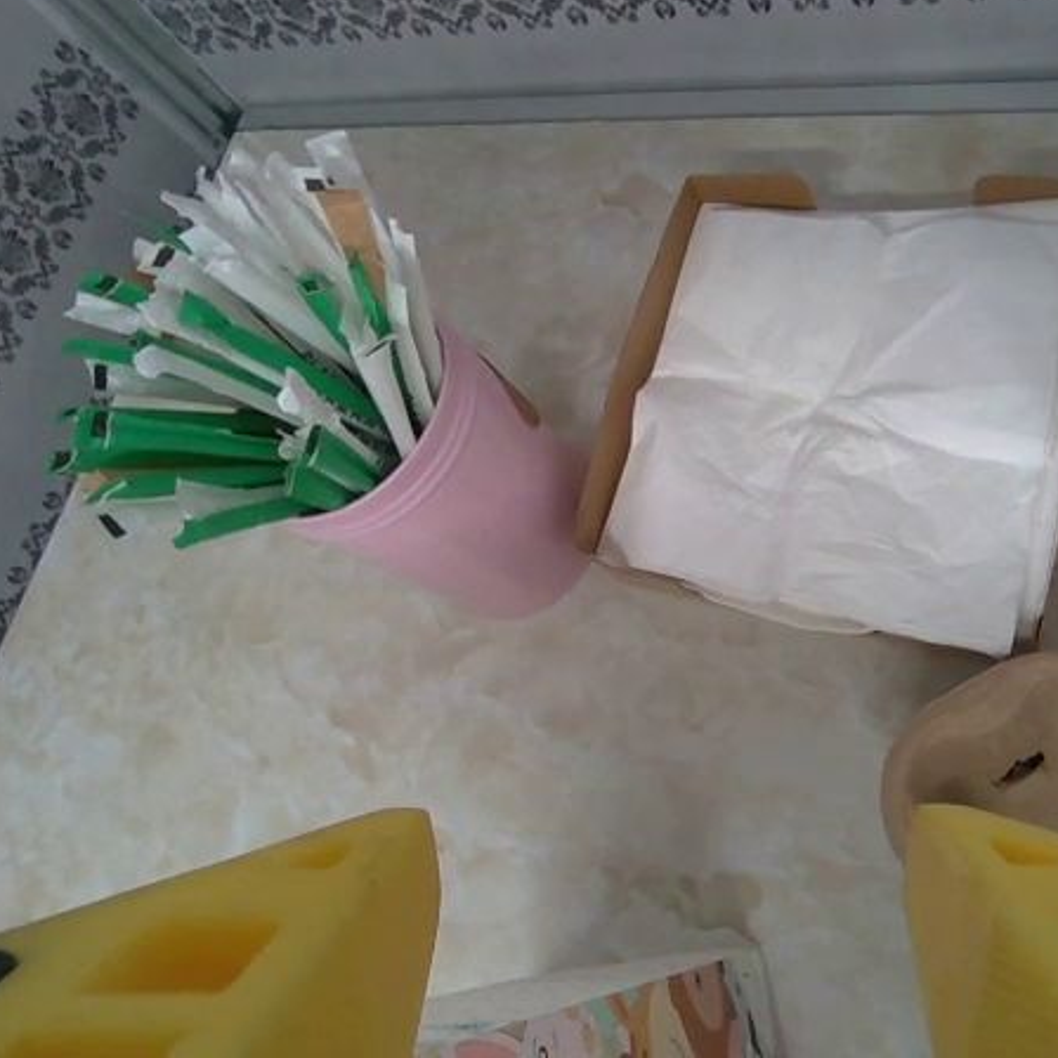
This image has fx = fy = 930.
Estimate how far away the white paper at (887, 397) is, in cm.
44.0
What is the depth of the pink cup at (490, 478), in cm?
42.4
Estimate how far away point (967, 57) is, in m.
0.520
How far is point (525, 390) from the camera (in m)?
0.540
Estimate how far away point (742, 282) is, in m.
0.465
